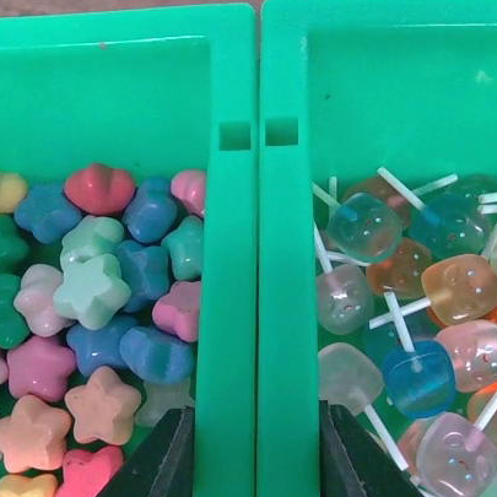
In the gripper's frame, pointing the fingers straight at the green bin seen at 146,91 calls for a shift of 3cm left and 6cm up.
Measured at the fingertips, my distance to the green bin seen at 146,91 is 9cm.
